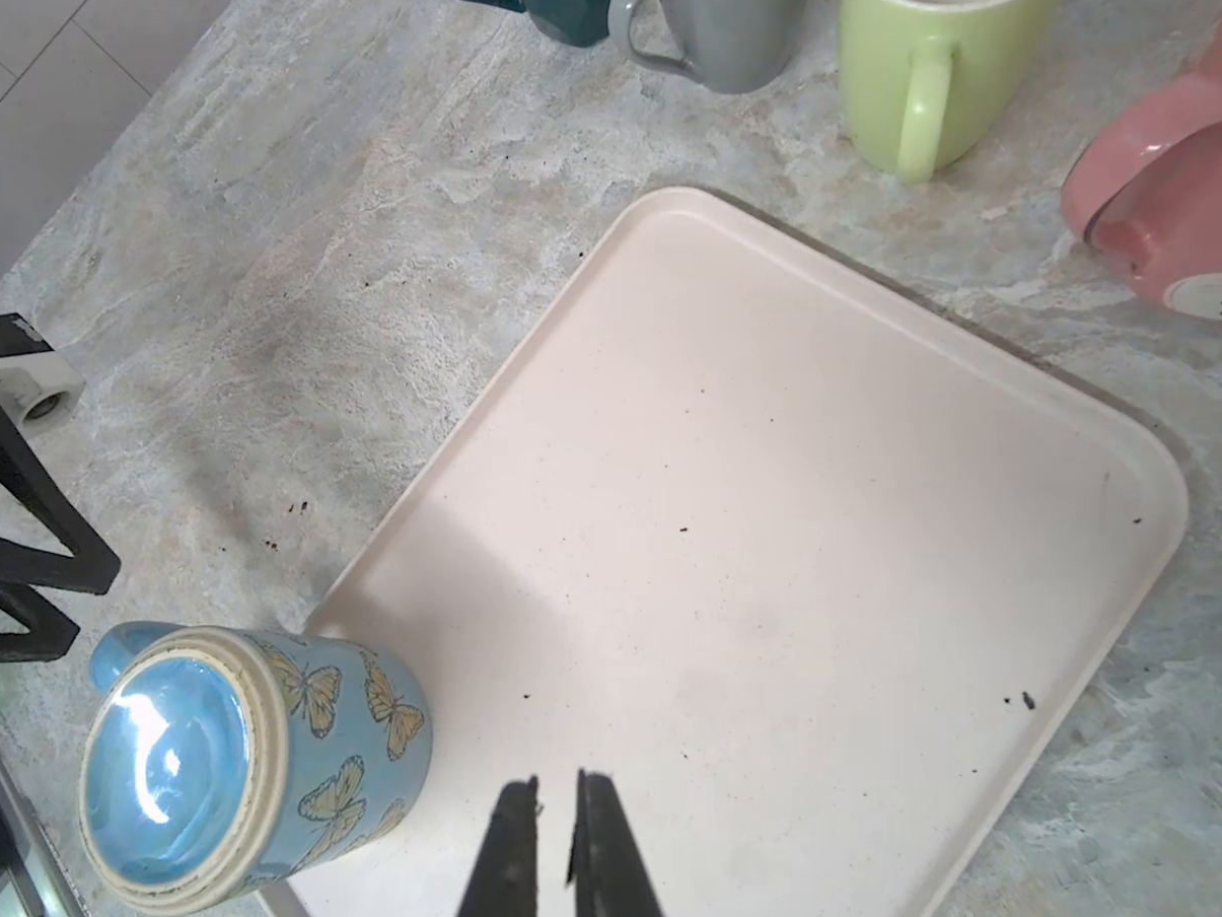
Longest visible extent of the teal mug at (261, 739)? Use millimetres. Reply in plain English. Somewhere around 128 millimetres.
whats closer to the camera the beige tray or the teal mug at (261, 739)
Reply in plain English. It looks like the teal mug is nearer.
